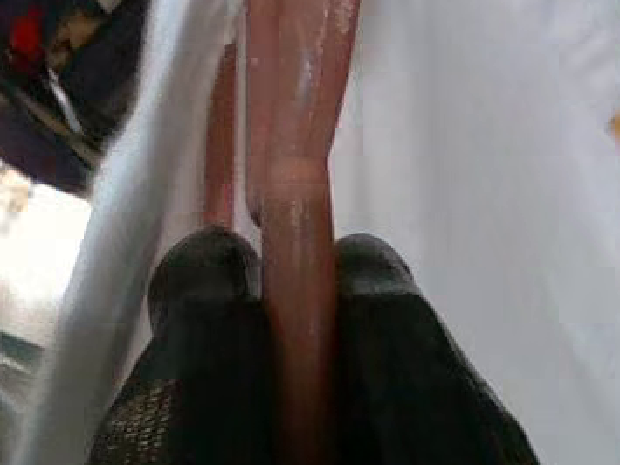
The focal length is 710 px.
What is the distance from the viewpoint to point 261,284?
0.076 meters

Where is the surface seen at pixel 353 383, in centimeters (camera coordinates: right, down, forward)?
(0.4, 1.4, 6.7)

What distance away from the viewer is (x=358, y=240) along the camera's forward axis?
8.8cm

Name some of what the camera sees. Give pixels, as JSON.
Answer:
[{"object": "hanger", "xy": [297, 83]}]

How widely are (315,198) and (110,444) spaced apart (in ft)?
0.110

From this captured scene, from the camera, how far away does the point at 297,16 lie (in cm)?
8.4

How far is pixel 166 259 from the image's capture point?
3.18 inches

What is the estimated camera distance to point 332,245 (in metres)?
0.078

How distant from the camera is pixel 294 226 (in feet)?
0.249

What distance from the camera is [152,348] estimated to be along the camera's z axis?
66 mm

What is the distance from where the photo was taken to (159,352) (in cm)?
6.5

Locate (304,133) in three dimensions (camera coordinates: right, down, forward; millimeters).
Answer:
(-1, -11, 80)
